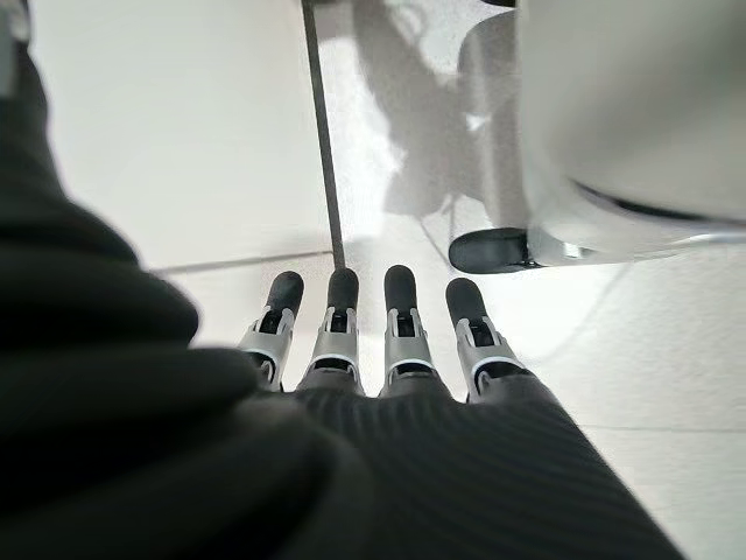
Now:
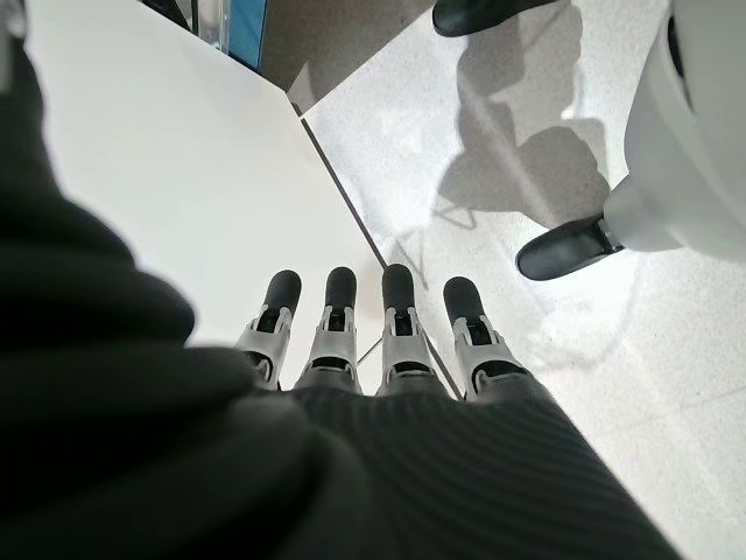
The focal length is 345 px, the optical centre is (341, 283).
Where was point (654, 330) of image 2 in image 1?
[534, 350]
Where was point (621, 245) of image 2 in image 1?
[536, 262]
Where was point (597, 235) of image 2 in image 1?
[522, 245]
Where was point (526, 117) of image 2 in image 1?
[517, 113]
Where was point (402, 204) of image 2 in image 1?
[374, 152]
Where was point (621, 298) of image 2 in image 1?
[521, 312]
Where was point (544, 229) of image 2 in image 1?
[486, 227]
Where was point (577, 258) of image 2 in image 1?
[499, 260]
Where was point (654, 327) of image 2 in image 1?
[536, 347]
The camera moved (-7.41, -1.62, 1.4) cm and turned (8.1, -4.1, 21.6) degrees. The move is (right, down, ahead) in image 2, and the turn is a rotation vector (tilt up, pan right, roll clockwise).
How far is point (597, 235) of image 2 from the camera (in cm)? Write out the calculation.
Match in image 1: (522, 245)
Lens distortion: small
Corrected for the turn = (522, 245) rotated by (-8.1, 4.1, -21.6) degrees = (532, 223)
Parallax in x = 532 - 597 = -65 px
Pixels from centre = 532 - 341 = 191 px
Depth = (focal length * move right - pixels from centre * move ahead) / parallax = (345 * (-7.41) - 191 * 1.4) / (-65) = (-2556.45 - 267.4) / (-65) = -2823.85 / (-65) = 43.4 cm
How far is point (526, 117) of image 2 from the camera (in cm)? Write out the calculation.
Match in image 1: (517, 113)
Lens distortion: small
Corrected for the turn = (517, 113) rotated by (-8.1, 4.1, -21.6) degrees = (471, 111)
Parallax in x = 471 - 526 = -55 px
Pixels from centre = 471 - 341 = 130 px
Depth = (focal length * move right - pixels from centre * move ahead) / parallax = (345 * (-7.41) - 130 * 1.4) / (-55) = (-2556.45 - 182) / (-55) = -2738.45 / (-55) = 49.8 cm
